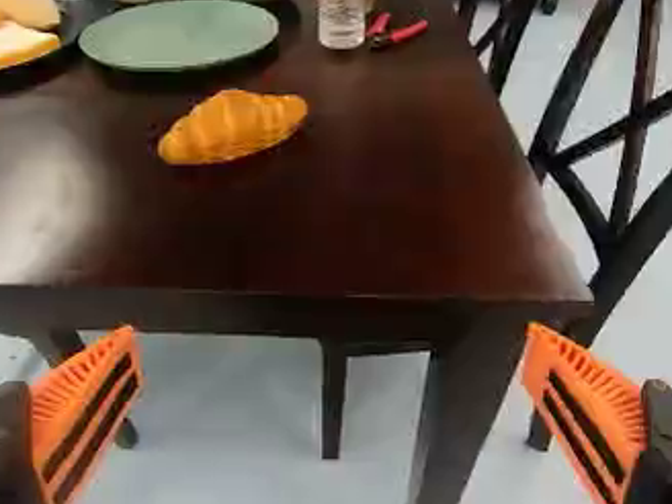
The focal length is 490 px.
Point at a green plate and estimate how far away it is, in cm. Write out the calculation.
Position in the image: (181, 35)
Edge pixels: (80, 35), (275, 35)
Apparent size = 275 - 80 = 195 px
True size ≈ 24.8 cm
Distance = focal length × true size / apparent size = 490 × 24.8 / 195 = 62.3 cm
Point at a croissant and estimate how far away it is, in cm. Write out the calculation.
Position in the image: (236, 123)
Edge pixels: (159, 148), (301, 101)
Apparent size = √((301 - 159)² + (148 - 101)²) = 150 px
True size ≈ 13.6 cm
Distance = focal length × true size / apparent size = 490 × 13.6 / 150 = 44.4 cm
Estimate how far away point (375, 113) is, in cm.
50.2
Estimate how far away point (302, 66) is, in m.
0.591
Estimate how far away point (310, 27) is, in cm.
69.5
